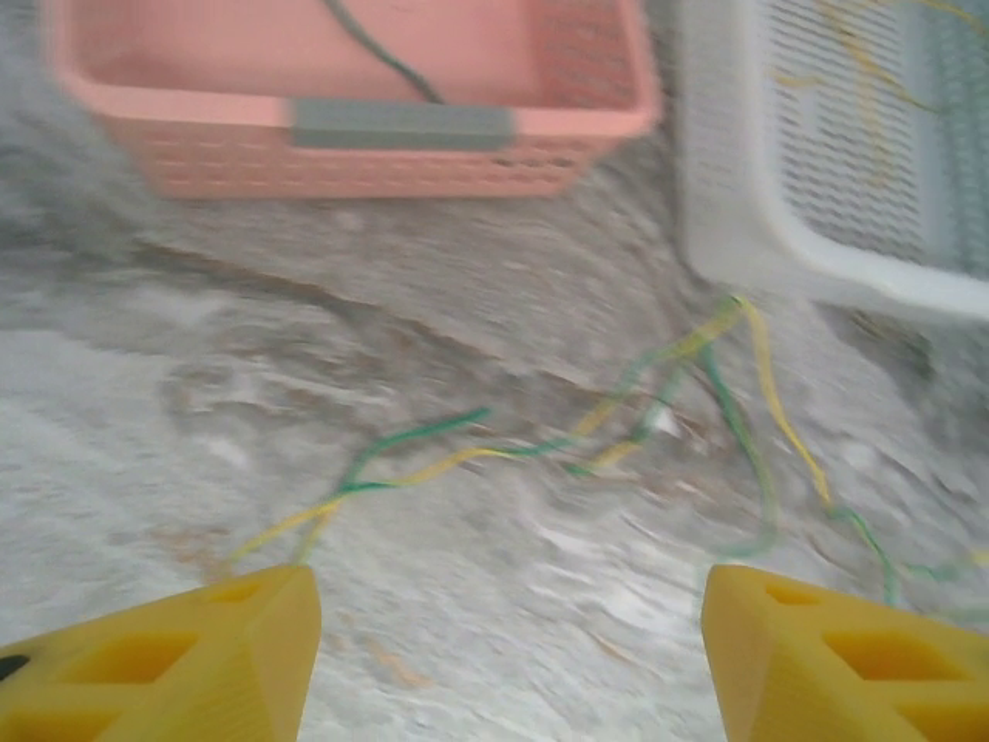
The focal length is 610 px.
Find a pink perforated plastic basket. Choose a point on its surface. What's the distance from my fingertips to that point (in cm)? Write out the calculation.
Where the fingertips would meet: pixel (510, 600), depth ≈ 9.3 cm
Pink perforated plastic basket: pixel (235, 99), depth ≈ 19.0 cm
Ahead = object depth - fingertip depth = 19.0 - 9.3 = 9.7 cm
Right of the fingertips ≈ -8.5 cm
Down from the fingertips ≈ -12.1 cm
Straight-line distance = √(ahead² + right² + down²) = √(9.7² + (-8.5)² + (-12.1)²) = 17.7 cm
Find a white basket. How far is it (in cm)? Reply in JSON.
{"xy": [839, 204], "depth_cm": 37.5}
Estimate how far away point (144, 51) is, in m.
0.262
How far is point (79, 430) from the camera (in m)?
0.230
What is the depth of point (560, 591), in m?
0.274
